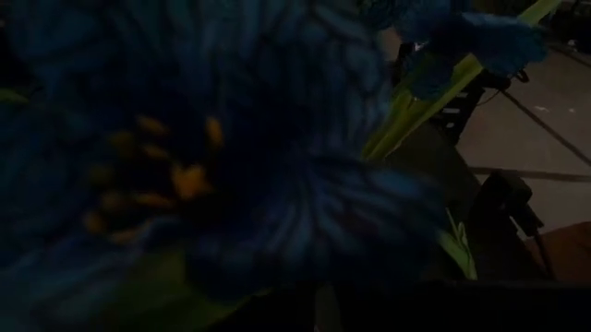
Which lies at a shorter distance from the camera: the spot at pixel column 464, row 145 or the spot at pixel column 498, row 121? Return JSON. -> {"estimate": "spot at pixel column 464, row 145"}
Quick one: depth of the spot at pixel column 557, row 222? Give it in feet. Round it. Return JSON. -> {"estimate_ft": 5}
Please report the distance between the lens and the spot at pixel column 487, row 161. Give it in feet. Round it. Return JSON. -> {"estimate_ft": 7}
Determine the distance from the spot at pixel column 498, row 121 to the spot at pixel column 453, row 118. Give it in feet. Round it. Return JSON. -> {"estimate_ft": 7}
